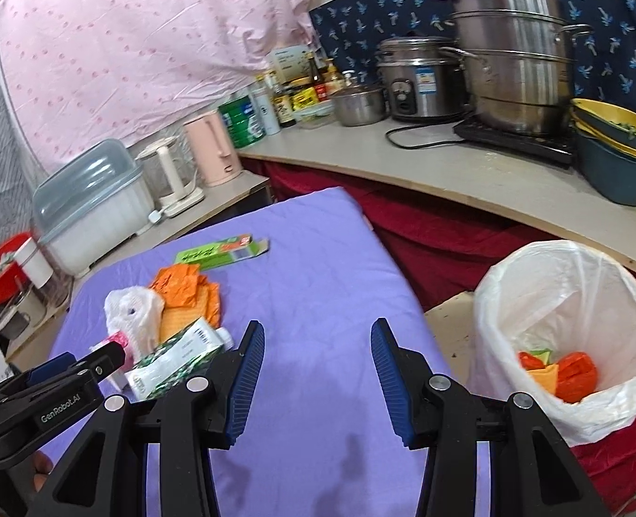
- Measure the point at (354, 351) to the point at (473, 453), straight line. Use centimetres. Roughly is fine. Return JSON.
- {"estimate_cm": 25}
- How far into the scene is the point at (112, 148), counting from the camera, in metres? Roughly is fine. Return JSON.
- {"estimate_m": 0.68}
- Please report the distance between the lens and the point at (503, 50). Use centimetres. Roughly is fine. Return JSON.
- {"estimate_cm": 35}
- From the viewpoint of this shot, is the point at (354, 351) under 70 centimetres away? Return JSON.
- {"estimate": true}
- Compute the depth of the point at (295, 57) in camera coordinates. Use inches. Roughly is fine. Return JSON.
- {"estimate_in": 42}
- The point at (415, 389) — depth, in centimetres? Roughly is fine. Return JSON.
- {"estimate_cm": 8}
